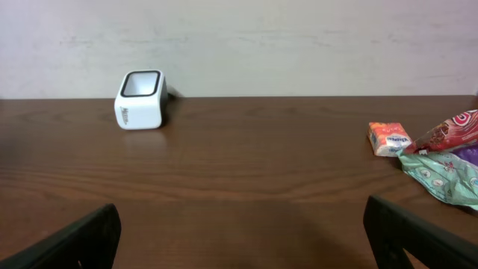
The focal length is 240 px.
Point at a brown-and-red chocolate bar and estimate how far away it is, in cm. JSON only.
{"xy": [455, 133], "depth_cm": 31.4}
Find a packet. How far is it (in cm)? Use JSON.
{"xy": [438, 159], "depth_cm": 32.4}
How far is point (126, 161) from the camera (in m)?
0.40
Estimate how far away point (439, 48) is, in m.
0.54
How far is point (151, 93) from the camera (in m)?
0.47
